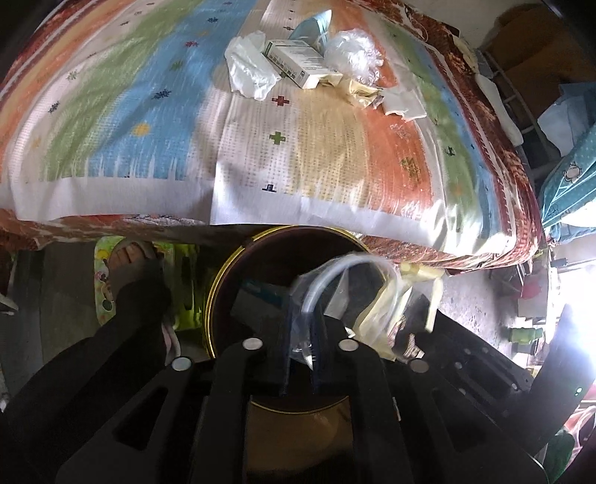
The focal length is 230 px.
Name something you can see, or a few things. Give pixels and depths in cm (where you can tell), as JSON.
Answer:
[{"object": "crushed clear plastic cup", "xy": [333, 273]}, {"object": "white carton", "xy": [294, 60], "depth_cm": 22.0}, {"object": "white paper wrapper", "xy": [380, 313]}, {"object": "crumpled white bag", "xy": [250, 71], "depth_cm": 21.5}]

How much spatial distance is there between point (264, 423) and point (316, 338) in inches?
11.83

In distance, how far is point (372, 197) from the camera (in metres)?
0.261

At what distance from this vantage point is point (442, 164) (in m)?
0.335

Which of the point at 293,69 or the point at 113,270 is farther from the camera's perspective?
the point at 113,270

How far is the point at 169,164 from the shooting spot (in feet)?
0.590

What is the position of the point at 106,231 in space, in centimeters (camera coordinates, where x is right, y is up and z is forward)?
(-28.6, 2.3, 24.4)

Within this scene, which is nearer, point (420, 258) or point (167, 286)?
point (420, 258)

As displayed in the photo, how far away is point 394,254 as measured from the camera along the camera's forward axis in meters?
0.364

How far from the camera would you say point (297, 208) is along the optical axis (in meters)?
0.241

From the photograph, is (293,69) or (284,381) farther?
(293,69)

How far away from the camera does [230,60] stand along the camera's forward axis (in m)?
0.211

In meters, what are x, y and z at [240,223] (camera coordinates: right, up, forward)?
(-0.065, 0.024, 0.235)

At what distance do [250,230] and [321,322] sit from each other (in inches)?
7.56

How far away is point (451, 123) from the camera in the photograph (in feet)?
1.318

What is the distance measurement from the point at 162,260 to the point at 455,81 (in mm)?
1112

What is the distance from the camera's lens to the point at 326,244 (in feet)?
0.987

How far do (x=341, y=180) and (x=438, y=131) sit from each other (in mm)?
306
